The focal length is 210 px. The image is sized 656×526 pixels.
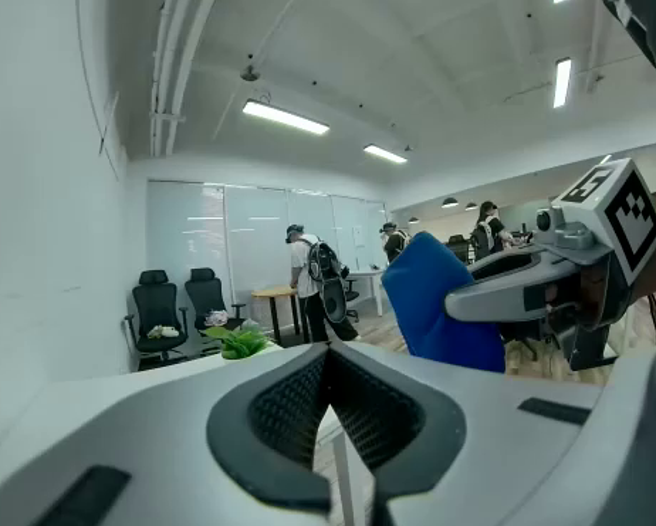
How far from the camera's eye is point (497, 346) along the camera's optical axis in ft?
0.429

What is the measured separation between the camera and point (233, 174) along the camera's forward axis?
293.7 cm

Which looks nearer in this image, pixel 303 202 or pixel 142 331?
pixel 142 331

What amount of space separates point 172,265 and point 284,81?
293.9 centimetres

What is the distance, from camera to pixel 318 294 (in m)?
2.279

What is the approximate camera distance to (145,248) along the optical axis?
7.056ft

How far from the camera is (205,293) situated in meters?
2.497

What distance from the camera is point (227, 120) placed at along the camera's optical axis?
268.7 centimetres

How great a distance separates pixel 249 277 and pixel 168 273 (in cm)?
112.4

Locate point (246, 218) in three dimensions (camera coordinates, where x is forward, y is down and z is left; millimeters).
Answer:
(3074, -670, 1244)

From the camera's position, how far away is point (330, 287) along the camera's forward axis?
2240 millimetres

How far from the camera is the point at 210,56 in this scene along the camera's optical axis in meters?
1.637

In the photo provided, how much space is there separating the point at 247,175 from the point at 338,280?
223.9 cm

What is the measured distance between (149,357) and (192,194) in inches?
86.74

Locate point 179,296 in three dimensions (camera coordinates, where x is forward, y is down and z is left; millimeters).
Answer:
(2440, 467, 1911)

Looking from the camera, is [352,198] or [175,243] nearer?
[175,243]

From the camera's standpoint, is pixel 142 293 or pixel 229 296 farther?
pixel 229 296

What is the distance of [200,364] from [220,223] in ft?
8.155

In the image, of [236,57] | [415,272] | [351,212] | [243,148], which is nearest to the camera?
[415,272]

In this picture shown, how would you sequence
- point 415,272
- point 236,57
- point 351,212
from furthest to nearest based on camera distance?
1. point 351,212
2. point 236,57
3. point 415,272

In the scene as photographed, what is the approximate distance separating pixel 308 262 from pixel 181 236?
1788 mm

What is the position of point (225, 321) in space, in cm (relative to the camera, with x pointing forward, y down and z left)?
(247.9, 75.0, 126.8)

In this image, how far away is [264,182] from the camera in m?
3.281
